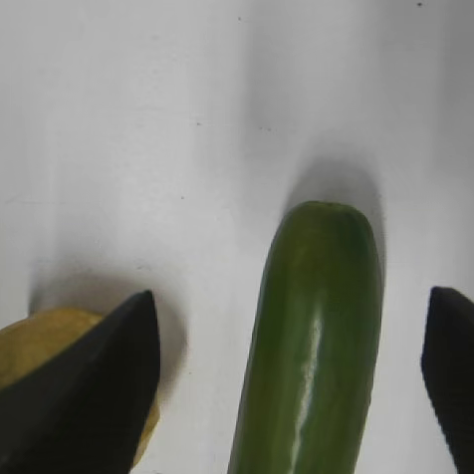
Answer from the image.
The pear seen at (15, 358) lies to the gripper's left.
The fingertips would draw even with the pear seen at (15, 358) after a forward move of 0.039 m.
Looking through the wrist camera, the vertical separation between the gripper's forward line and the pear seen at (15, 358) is 0.041 m down.
